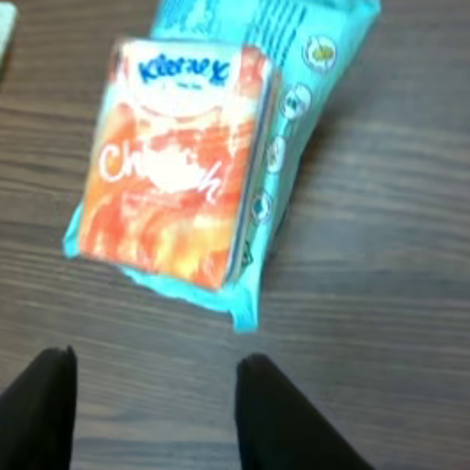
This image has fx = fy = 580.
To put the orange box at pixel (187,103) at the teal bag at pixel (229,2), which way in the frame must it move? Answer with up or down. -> Up
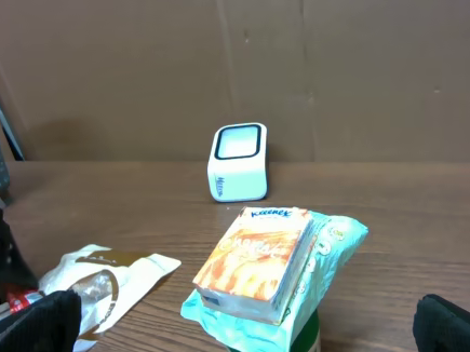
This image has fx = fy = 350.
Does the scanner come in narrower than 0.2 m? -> Yes
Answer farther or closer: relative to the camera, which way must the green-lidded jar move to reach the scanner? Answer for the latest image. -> Farther
